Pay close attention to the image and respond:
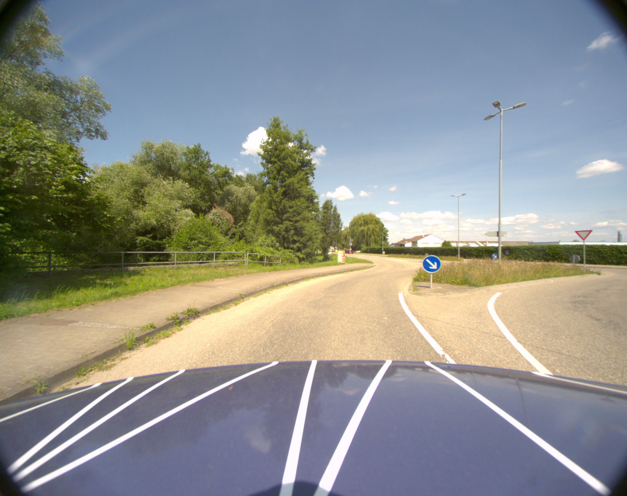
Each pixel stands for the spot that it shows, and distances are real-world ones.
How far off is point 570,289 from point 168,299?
1566 centimetres

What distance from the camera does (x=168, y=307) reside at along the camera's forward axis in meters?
5.69

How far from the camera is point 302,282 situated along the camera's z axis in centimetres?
1118

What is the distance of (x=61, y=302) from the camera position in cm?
548

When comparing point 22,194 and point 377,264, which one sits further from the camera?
point 377,264

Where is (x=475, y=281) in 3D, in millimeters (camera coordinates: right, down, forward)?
(6629, 1287, 9079)

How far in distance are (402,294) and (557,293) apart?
6.42 meters

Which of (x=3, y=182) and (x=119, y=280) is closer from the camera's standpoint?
(x=3, y=182)

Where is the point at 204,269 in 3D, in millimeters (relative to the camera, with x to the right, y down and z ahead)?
(-6259, 1067, 12440)

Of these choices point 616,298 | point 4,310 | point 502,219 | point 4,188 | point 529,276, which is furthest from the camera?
point 502,219

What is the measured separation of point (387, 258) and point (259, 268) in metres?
31.2

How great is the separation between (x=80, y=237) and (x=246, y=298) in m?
6.88

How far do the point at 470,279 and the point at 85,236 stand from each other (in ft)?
48.4

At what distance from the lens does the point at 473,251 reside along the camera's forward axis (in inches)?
1583

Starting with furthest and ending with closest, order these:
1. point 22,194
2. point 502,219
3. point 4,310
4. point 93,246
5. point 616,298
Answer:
point 93,246 → point 502,219 → point 616,298 → point 22,194 → point 4,310

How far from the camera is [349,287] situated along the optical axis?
10025mm

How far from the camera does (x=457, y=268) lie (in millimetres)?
10822

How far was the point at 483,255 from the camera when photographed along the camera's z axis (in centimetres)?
3876

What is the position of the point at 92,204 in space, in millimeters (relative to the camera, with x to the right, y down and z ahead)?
(-8138, -1665, 8052)

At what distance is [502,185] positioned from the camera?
13573mm

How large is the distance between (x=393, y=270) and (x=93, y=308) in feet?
59.4

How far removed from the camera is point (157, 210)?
81.3ft

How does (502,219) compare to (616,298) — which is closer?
(616,298)
